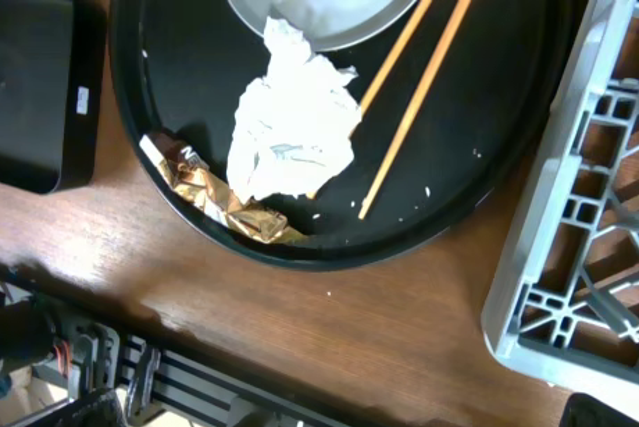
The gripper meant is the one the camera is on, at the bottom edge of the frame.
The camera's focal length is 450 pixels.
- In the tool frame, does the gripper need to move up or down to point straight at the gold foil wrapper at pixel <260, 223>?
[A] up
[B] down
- [B]
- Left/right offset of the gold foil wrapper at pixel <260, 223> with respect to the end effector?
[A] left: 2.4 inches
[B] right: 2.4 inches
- [A]
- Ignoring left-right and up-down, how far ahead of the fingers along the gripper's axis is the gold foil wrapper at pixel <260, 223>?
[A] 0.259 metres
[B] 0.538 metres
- [A]
